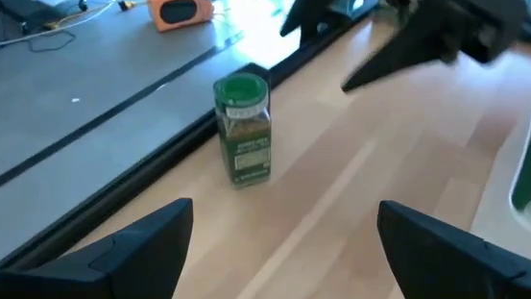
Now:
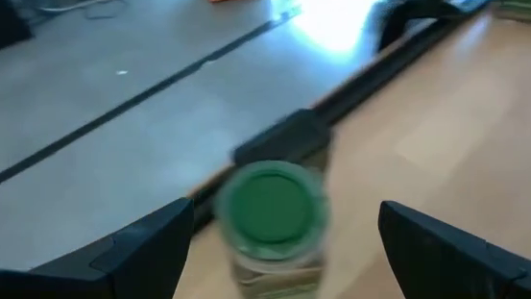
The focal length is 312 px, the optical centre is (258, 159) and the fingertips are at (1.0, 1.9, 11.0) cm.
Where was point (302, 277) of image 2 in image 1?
[259, 130]
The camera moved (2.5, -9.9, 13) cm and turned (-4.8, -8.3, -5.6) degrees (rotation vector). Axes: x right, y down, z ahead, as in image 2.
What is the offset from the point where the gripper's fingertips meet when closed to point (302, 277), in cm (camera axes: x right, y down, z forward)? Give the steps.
Same point in image 1: (259, 130)
Lens distortion: small
Without the rotation = (259, 130) rotated by (4.8, 8.3, 5.6) degrees = (309, 105)
Parallax in y = 105 - 277 = -172 px
Pixels from centre = 105 - 159 = -54 px
Depth = (focal length · move down - pixels from centre · move ahead) / parallax = (312 · (-9.9) - (-54) · 13) / (-172) = (-3088.8 - (-702)) / (-172) = -2386.8 / (-172) = 13.9 cm
Right of the camera = (x - centre x) · depth / focal length = (302 - 258) · 13.9 / 312 = 2.0 cm
Down from the camera = (y - centre y) · depth / focal length = (277 - 159) · 13.9 / 312 = 5.3 cm
Offset = (right, down, depth) - fingertips = (2.0, 5.3, 13.9) - (1.0, 1.9, 11.0) = (1.0, 3.4, 2.9) cm
If I closed now, would that point be between the fingertips? no
